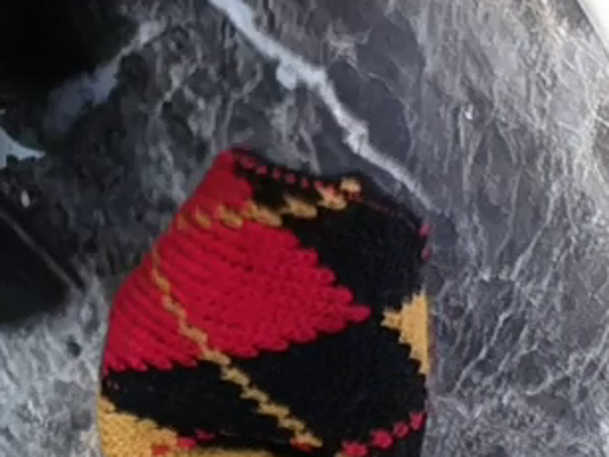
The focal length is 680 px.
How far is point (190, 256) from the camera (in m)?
0.07
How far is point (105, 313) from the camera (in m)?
0.11
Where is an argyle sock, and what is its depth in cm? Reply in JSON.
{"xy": [263, 374], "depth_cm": 7.5}
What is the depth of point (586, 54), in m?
0.13
